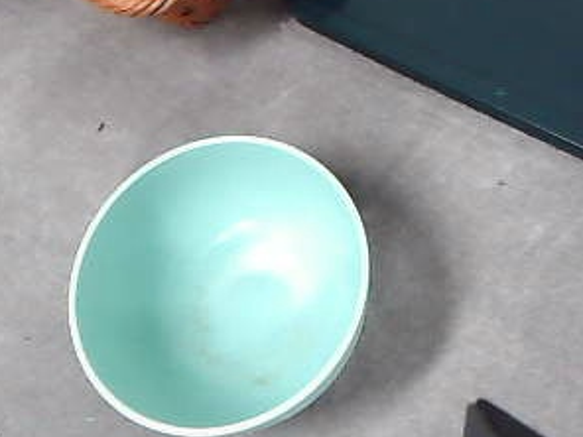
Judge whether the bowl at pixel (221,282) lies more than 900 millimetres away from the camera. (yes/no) No.
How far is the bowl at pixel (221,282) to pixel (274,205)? Approx. 42 millimetres.
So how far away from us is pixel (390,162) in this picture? Approx. 397 millimetres.
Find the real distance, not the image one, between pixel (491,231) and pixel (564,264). Approx. 31 millimetres.
